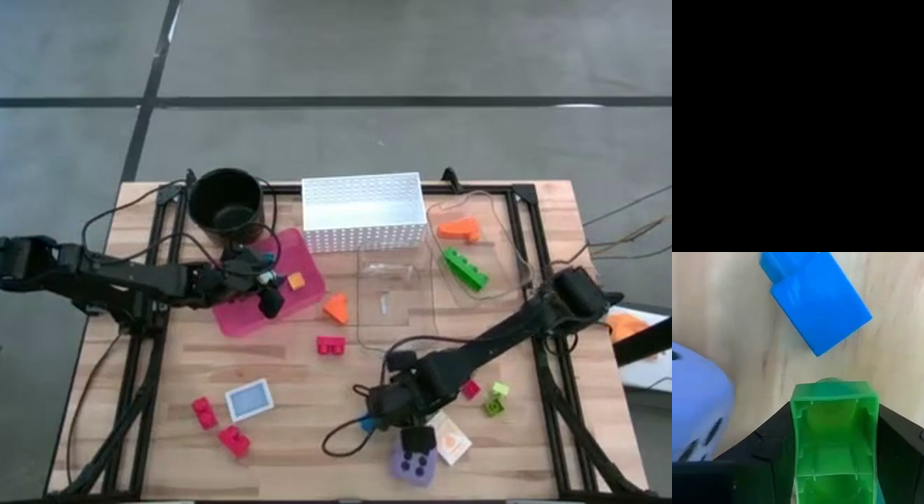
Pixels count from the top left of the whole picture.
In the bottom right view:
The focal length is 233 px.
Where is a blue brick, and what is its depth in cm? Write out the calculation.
Pixel: (815, 297)
Edge pixels: (781, 308), (840, 268)
Apparent size = √((840 − 781)² + (308 − 268)²) = 71 px
Real size ≈ 3.1 cm
Depth = focal length × real size ÷ apparent size = 233 × 3.1 ÷ 71 = 10.2 cm
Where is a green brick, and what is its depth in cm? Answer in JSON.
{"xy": [834, 434], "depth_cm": 9.2}
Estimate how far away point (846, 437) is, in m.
0.092
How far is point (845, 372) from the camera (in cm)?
14.0
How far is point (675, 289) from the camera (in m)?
0.136
